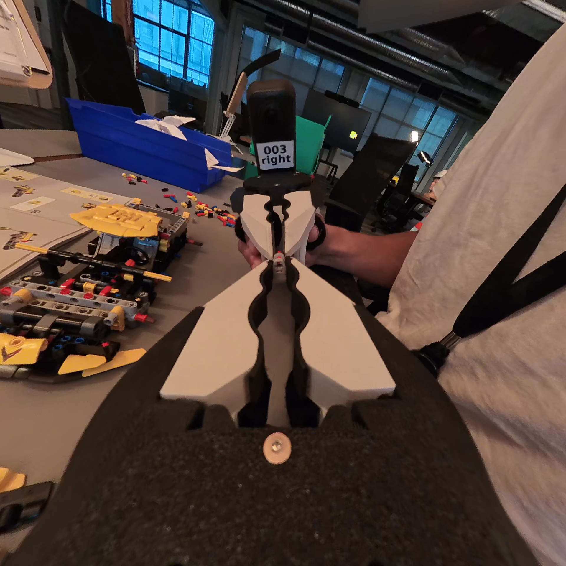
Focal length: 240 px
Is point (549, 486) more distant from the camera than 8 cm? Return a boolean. true
